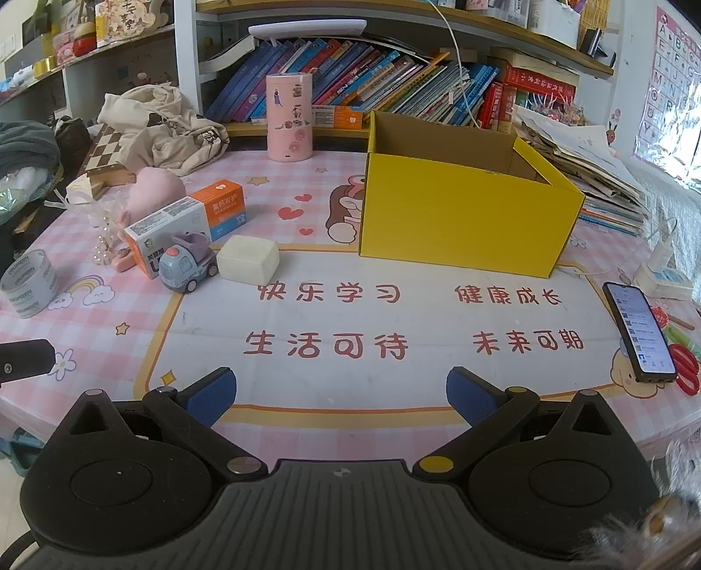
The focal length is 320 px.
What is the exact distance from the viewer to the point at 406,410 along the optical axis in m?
0.23

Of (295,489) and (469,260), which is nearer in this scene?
(295,489)

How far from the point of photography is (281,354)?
0.26m

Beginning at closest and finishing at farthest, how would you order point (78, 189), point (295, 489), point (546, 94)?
1. point (295, 489)
2. point (78, 189)
3. point (546, 94)

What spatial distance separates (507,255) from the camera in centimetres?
33.2

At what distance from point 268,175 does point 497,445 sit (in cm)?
53.0

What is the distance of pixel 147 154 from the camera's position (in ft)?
1.62

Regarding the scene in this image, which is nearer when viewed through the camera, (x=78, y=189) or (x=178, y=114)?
(x=78, y=189)

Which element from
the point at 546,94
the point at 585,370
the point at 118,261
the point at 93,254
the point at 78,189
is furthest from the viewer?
the point at 546,94

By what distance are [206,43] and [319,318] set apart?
0.70 m

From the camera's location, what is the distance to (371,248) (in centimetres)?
35.0

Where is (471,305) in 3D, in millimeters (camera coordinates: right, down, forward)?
(134, 13, 310)

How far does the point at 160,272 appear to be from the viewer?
295mm

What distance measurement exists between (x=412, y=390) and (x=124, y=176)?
0.60 metres

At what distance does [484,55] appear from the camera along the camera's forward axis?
61.1 cm

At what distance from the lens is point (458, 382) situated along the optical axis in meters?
0.12

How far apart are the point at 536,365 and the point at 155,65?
1.13 meters

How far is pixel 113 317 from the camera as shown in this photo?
27.7cm

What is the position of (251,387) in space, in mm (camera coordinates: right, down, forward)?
(-65, 72, 236)

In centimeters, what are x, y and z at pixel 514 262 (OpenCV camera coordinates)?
(20.3, -3.4, 33.8)

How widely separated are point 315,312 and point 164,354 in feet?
0.46

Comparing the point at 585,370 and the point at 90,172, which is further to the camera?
the point at 90,172

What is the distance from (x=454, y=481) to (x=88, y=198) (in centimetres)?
66.8
